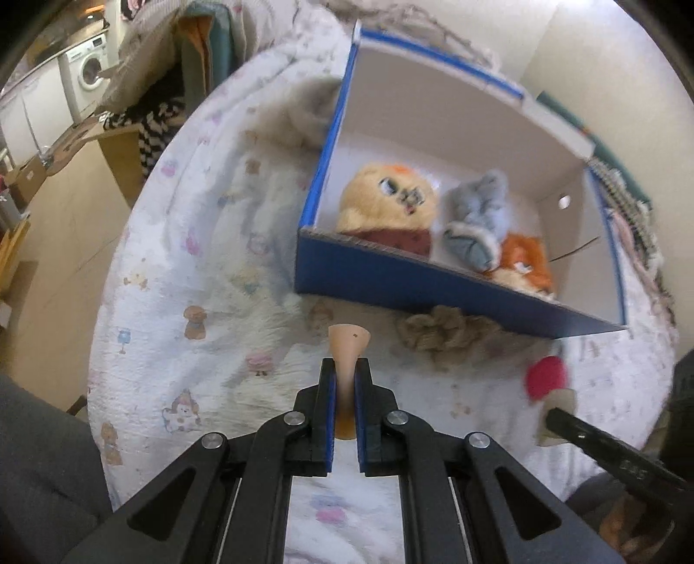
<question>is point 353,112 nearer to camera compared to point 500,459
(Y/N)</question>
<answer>N.</answer>
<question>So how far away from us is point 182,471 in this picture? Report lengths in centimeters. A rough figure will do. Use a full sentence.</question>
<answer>The camera is separated from point 182,471 by 5 cm.</answer>
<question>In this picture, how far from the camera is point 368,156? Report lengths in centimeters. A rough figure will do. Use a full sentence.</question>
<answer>The camera is separated from point 368,156 by 28 cm.</answer>
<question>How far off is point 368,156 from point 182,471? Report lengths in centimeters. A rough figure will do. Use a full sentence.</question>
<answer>In the real scene, point 182,471 and point 368,156 are separated by 32 cm, point to point.</answer>
